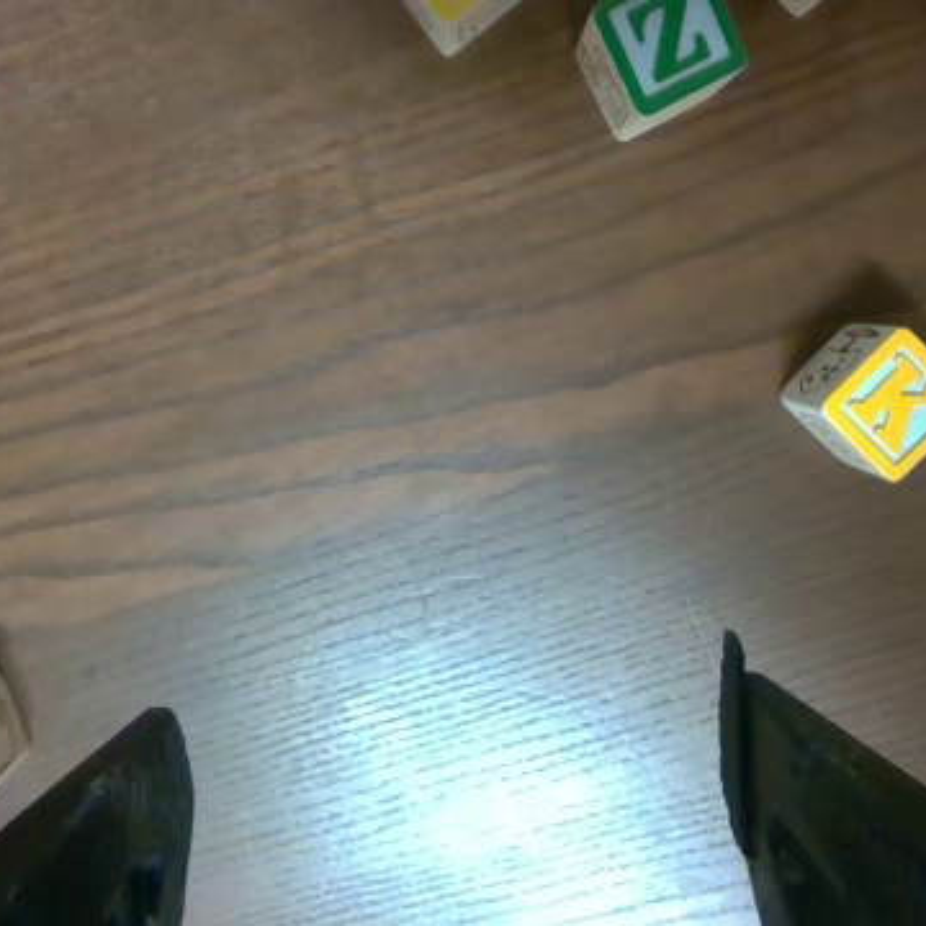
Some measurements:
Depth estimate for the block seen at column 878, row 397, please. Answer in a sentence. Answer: The depth at the block seen at column 878, row 397 is 21.5 centimetres.
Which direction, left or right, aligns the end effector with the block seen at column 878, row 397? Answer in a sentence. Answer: Horizontally, the block seen at column 878, row 397 is offset from the gripper to the right.
